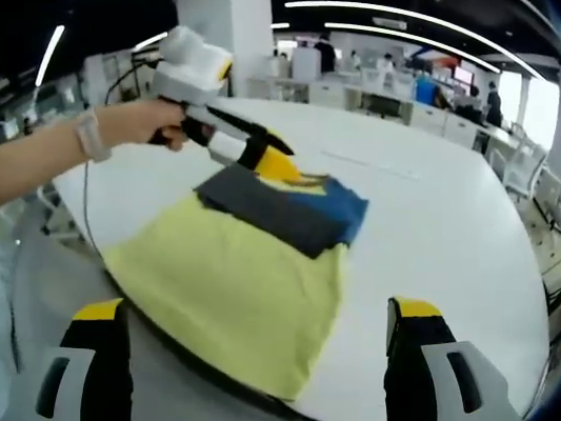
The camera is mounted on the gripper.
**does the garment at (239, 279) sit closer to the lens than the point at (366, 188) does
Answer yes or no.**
Yes

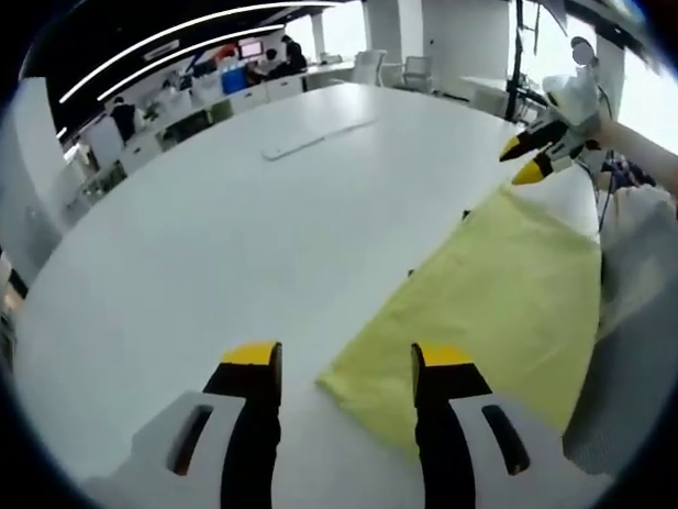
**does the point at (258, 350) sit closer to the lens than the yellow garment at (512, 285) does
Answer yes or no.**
Yes

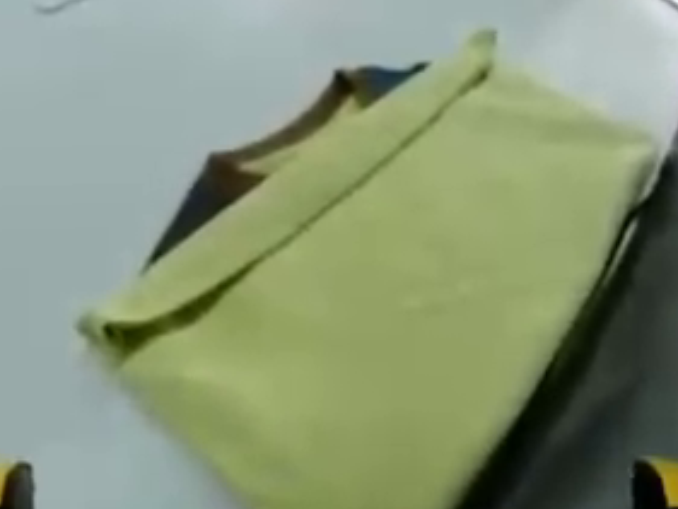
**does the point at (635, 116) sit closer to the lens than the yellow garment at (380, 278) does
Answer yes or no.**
No

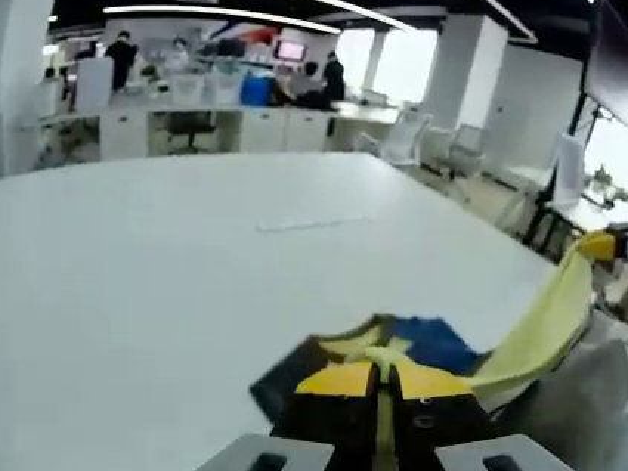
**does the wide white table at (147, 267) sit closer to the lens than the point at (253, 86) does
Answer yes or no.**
Yes

